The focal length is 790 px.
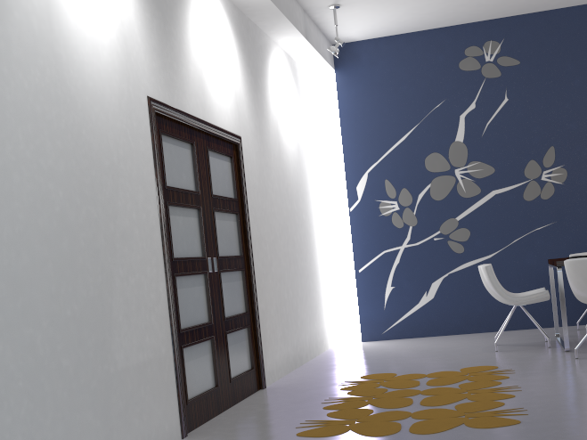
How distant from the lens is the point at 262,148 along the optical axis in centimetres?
710

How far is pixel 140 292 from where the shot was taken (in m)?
4.38

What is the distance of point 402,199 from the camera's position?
29.9 feet

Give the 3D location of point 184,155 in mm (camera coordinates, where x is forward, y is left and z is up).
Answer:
(5375, 729, 431)

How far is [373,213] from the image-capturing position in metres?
9.19

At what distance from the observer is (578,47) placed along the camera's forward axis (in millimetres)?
8686

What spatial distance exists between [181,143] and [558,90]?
5082 mm

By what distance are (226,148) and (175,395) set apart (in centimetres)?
222

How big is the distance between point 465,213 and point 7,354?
6.57 metres

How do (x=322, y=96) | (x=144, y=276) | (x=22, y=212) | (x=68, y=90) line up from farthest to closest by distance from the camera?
(x=322, y=96), (x=144, y=276), (x=68, y=90), (x=22, y=212)

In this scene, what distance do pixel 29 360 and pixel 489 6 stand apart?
22.0 feet

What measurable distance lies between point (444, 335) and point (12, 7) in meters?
6.55

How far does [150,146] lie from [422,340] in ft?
16.0

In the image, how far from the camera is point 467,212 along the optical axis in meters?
8.93

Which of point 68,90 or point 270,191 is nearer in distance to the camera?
point 68,90

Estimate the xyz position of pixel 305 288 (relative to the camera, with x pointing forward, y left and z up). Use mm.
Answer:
(8055, -119, -698)

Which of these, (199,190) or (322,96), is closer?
(199,190)

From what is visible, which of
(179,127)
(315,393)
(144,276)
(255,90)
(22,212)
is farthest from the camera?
(255,90)

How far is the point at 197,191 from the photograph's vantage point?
5.46 m

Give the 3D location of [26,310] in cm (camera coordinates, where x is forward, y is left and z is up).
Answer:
(333, 112, -38)

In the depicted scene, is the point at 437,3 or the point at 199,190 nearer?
the point at 199,190

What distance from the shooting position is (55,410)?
3441mm

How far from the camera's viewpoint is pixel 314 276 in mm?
8537
